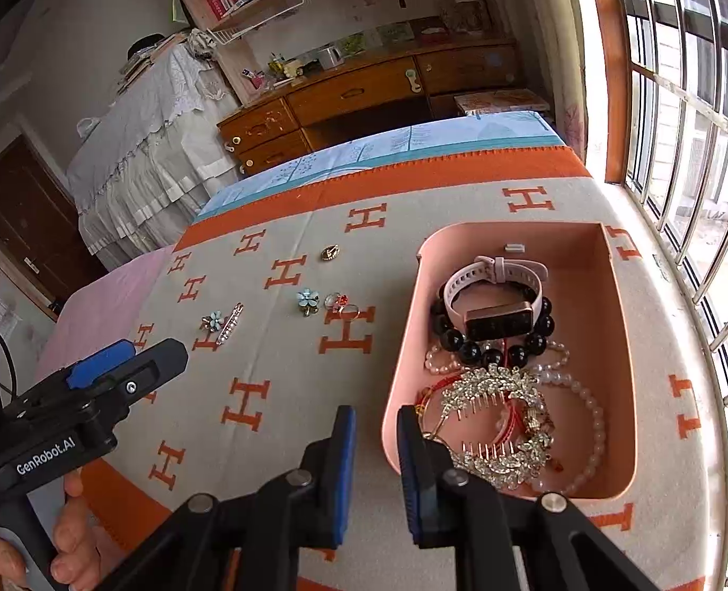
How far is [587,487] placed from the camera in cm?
11.9

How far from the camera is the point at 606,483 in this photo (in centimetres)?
11.2

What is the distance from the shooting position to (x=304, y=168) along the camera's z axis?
528mm

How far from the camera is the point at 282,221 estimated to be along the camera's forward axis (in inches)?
16.68

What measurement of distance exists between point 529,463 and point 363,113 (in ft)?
4.37

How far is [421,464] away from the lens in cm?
7.7

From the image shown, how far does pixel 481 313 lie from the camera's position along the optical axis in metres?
0.18

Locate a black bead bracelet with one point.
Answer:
(480, 355)

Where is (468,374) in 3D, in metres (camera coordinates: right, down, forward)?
(0.061, 0.046, 0.179)

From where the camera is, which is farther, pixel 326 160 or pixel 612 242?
pixel 326 160

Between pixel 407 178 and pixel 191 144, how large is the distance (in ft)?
4.12

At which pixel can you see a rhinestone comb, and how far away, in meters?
[490, 390], 0.166 meters

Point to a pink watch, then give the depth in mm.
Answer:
(496,284), 229 mm

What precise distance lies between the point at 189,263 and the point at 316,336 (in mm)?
327

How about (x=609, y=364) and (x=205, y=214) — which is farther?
(x=205, y=214)

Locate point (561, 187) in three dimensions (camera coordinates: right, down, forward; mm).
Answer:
(205, -119, 281)

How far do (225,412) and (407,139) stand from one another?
453mm

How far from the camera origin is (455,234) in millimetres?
226

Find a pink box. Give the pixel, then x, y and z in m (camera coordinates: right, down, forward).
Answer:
(400, 390), at (0.020, 0.052, 0.171)

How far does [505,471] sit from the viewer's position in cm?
13.9

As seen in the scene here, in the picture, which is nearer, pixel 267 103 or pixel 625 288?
pixel 625 288
